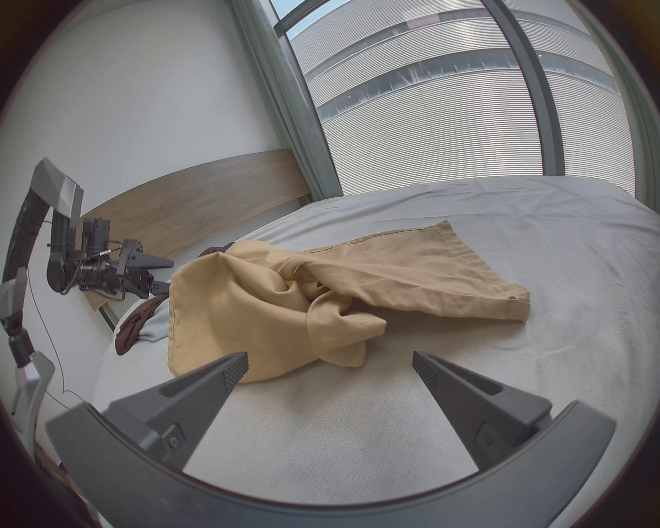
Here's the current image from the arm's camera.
<question>the depth at the spot at x=292, y=387? Roughly is fine. Spell it out.</question>
<answer>One hundred twenty-eight millimetres</answer>
<question>Depth ordering question: the spot at x=281, y=312 in front of the spot at x=422, y=359 relative to the camera?</question>
<answer>No</answer>
<question>How much further from the camera does the spot at x=322, y=206 appear to be than the spot at x=338, y=283? Roughly is fine. Spell it out.</question>
<answer>Nine hundred twenty-six millimetres</answer>
<question>whats closer to the camera the spot at x=442, y=169 or the spot at x=396, y=254</question>
<answer>The spot at x=396, y=254</answer>
